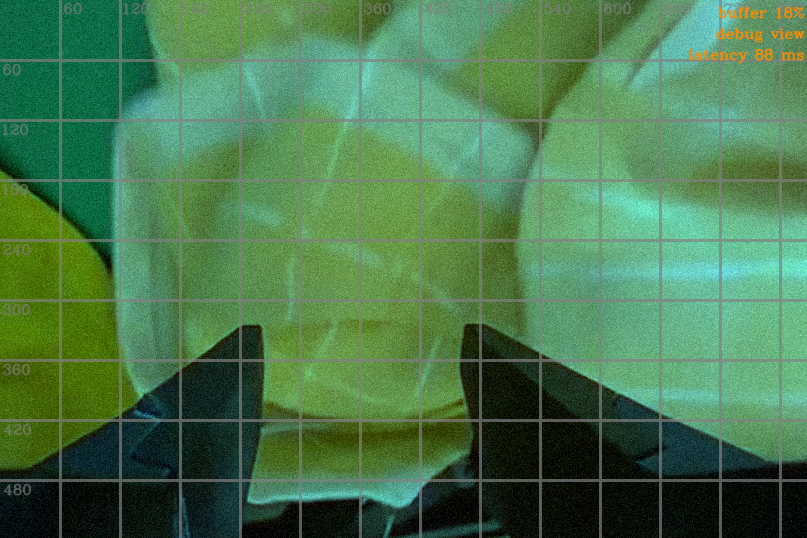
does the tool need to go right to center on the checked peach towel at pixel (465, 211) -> yes
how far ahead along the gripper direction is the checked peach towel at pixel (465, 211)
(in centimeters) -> around 5.7 centimeters
